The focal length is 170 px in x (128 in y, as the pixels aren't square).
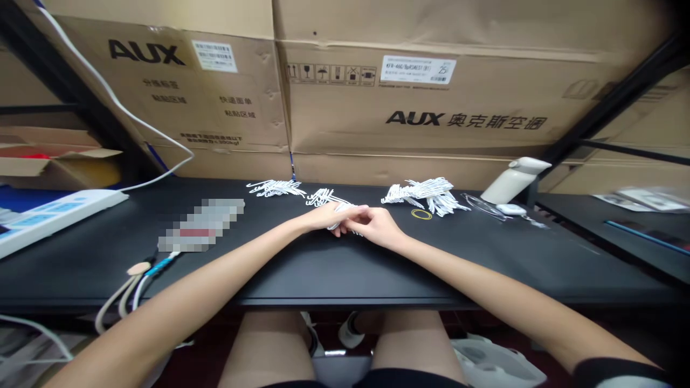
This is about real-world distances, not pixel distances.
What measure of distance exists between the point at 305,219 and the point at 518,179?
0.572 metres

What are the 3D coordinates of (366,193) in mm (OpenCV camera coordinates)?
(80, -6, 615)

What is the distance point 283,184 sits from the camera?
0.470 m

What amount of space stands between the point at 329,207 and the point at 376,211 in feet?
0.294

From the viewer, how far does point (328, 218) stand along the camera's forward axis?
281 mm

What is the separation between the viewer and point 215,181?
530mm

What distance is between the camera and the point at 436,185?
44.0 centimetres

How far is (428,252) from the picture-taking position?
0.825 feet

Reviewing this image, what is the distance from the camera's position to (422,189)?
1.393 ft

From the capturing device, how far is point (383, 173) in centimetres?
54.6

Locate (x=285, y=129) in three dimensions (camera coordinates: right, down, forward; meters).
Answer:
(-0.148, -0.215, 0.422)

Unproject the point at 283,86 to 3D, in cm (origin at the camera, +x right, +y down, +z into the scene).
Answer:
(-13.0, -30.5, 36.1)

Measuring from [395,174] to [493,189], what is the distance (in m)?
0.295

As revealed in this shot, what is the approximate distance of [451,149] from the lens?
1.511ft

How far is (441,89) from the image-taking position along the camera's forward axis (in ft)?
1.162
